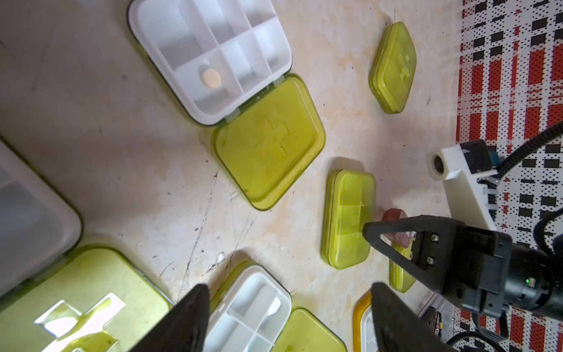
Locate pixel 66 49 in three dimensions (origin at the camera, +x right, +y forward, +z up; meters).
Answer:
(-0.101, 0.104, 0.056)

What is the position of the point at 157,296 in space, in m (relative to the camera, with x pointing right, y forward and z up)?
(-0.075, 0.135, -0.069)

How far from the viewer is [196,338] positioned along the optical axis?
0.09 metres

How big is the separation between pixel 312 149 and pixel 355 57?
4.97 inches

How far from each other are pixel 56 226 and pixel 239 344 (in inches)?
5.00

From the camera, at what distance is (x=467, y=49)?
0.55 metres

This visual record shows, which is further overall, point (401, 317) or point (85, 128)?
point (85, 128)

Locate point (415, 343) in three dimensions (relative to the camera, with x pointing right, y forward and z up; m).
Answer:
(0.040, 0.063, -0.046)

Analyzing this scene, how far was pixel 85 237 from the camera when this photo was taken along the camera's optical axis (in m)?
0.11

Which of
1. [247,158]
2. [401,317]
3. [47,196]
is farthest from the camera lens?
[247,158]

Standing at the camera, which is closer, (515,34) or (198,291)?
(198,291)

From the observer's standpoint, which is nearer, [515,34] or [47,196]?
[47,196]

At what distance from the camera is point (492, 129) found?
526mm

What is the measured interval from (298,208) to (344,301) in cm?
14.3

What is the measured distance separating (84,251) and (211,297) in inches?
3.20

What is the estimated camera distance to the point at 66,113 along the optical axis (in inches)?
4.17

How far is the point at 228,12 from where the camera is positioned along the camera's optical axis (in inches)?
5.45

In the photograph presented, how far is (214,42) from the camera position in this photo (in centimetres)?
12.5

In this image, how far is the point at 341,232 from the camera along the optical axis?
21.7 cm

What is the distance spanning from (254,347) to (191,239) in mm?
94

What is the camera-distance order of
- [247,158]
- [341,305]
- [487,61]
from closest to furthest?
[247,158]
[341,305]
[487,61]

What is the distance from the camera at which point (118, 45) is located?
115 mm

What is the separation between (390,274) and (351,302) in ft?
0.33
